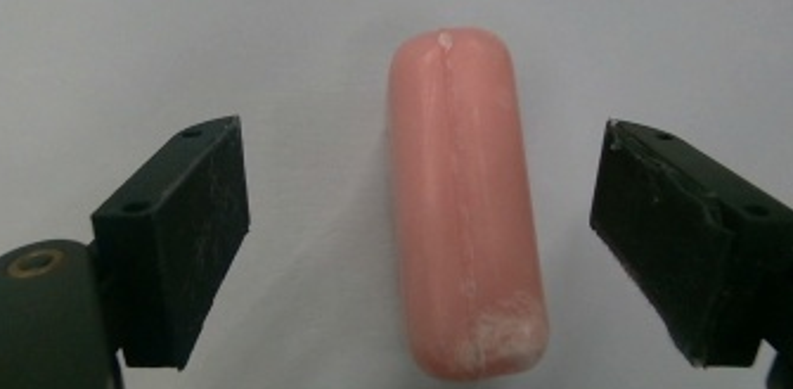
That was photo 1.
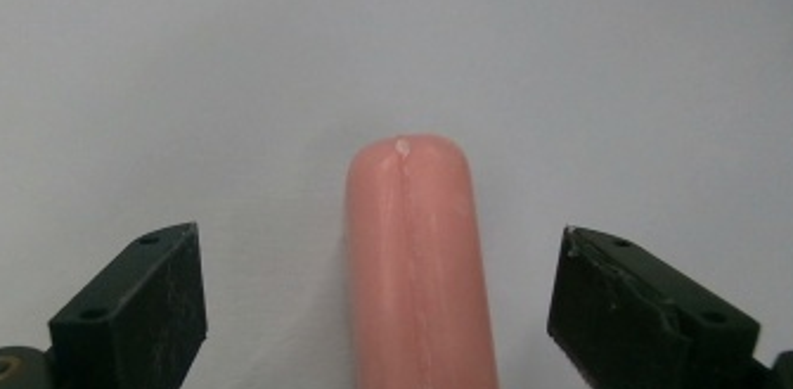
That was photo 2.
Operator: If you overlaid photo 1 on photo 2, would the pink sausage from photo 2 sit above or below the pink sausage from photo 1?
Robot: Below.
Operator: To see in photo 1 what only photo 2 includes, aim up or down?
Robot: Up.
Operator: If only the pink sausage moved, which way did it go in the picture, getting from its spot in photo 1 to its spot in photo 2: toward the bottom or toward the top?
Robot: Toward the bottom.
